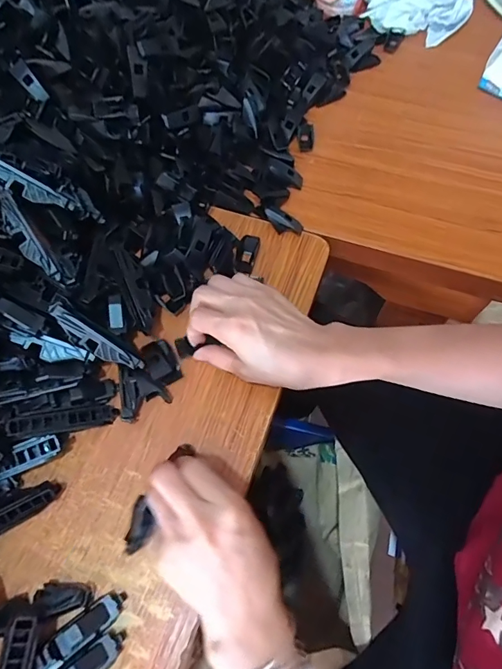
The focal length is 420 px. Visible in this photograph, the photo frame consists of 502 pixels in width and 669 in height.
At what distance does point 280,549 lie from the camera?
2.201 ft

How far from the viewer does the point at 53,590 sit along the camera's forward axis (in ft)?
0.958

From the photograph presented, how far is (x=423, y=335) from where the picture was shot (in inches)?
13.13

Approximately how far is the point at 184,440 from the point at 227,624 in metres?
0.132

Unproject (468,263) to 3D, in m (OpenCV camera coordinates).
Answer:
(0.209, -0.068, 0.404)

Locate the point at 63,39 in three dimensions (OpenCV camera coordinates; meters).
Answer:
(-0.176, -0.277, 0.399)

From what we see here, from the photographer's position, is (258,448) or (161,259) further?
(161,259)

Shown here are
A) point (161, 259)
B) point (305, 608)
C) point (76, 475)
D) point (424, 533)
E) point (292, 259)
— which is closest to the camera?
point (76, 475)

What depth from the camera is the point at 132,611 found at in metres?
0.290

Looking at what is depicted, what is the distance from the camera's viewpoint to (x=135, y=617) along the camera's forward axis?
288mm

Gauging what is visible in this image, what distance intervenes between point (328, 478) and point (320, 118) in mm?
497

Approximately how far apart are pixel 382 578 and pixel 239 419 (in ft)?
1.225

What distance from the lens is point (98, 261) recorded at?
14.21 inches

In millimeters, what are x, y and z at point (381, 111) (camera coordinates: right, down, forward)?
(153, -262, 497)

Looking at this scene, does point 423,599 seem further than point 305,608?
No

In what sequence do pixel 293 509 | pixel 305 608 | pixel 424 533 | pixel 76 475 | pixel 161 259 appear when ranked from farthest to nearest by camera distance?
pixel 293 509
pixel 305 608
pixel 424 533
pixel 161 259
pixel 76 475

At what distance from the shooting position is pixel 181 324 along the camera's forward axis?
0.388 m

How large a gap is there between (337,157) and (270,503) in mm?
547

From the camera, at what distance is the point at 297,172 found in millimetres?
452

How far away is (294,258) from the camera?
412 mm

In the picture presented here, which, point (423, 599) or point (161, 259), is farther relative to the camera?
point (423, 599)

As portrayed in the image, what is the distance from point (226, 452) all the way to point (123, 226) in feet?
0.789

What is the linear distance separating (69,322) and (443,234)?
0.359m
